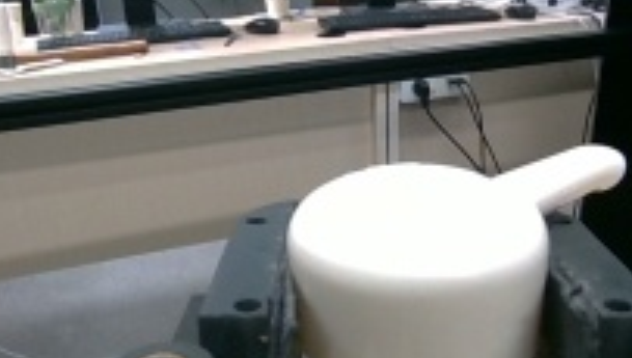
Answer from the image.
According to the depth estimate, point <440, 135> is one hundred sixty-two centimetres from the camera.
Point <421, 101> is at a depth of one hundred fifty-six centimetres.
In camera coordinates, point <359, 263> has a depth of eight centimetres.
